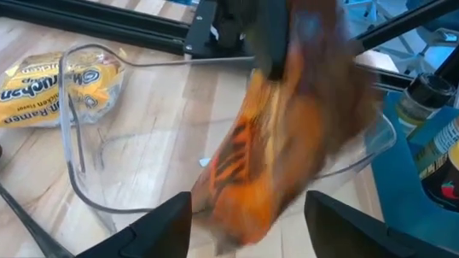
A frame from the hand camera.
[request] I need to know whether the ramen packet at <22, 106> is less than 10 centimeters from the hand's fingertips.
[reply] No.
